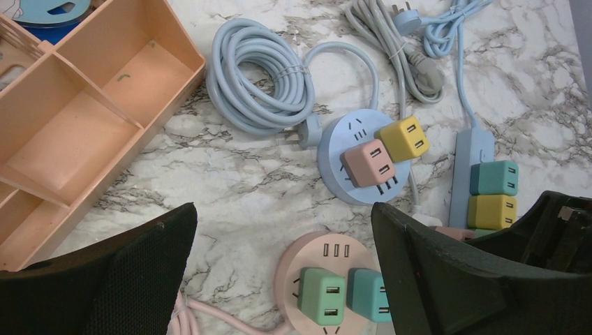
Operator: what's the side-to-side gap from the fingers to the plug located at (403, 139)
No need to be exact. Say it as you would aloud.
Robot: right by eleven centimetres
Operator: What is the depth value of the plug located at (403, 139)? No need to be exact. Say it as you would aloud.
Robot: thirty centimetres
